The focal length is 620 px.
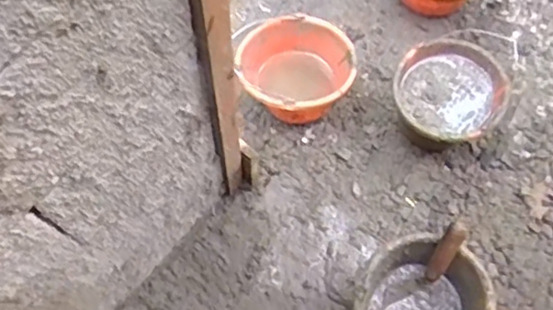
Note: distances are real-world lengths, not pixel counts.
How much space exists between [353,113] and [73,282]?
0.763 metres

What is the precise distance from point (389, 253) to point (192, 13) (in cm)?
63.6

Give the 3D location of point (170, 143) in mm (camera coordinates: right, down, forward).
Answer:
(-140, -15, 812)

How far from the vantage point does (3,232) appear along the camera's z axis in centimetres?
59.0

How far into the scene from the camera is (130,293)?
111.5cm

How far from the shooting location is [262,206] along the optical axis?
1.272 m

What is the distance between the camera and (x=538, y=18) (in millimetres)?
1498

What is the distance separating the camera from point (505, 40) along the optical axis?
1.413m

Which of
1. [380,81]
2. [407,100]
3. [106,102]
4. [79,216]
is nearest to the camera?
[106,102]

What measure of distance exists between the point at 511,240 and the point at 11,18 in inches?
41.73

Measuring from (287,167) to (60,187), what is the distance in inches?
28.31

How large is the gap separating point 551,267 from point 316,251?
44.5 cm

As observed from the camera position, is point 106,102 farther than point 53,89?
Yes

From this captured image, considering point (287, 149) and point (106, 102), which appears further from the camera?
point (287, 149)

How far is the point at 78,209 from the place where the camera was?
2.314 feet

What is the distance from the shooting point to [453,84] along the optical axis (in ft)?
4.263

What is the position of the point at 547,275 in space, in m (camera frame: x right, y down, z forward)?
(0.511, 0.227, 1.186)

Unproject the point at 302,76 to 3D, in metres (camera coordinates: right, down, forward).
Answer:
(0.057, -0.173, 1.364)

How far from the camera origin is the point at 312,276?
48.29 inches

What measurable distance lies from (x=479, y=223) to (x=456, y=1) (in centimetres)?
49.6

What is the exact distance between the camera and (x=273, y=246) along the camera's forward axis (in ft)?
4.078

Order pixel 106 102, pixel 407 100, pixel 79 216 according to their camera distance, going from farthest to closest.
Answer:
1. pixel 407 100
2. pixel 79 216
3. pixel 106 102
